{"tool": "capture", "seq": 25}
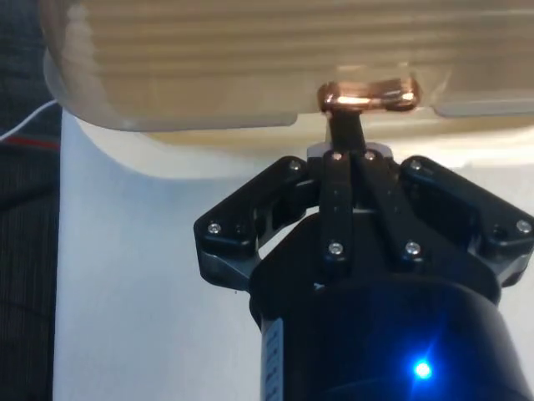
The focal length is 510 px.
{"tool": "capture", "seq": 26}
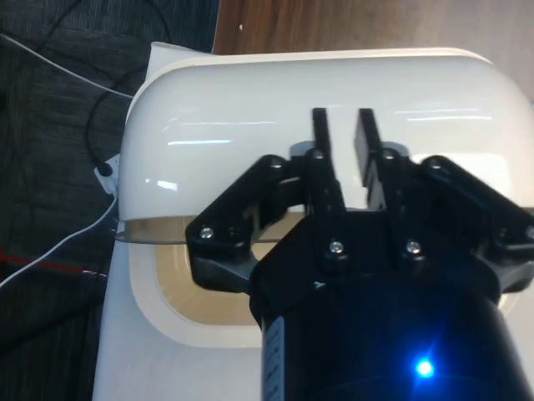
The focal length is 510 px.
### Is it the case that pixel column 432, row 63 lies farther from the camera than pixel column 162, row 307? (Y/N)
N

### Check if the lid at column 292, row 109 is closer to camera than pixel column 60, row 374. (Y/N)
Y

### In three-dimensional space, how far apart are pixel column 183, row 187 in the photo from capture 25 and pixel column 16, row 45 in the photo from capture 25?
3.5 ft

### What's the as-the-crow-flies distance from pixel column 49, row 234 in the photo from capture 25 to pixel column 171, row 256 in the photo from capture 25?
3.3 ft

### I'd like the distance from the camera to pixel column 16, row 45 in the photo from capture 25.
4.3 ft

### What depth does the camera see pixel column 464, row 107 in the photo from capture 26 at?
1.2 ft

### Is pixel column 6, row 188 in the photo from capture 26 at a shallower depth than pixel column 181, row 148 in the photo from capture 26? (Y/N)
N

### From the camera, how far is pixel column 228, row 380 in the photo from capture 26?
2.0 ft

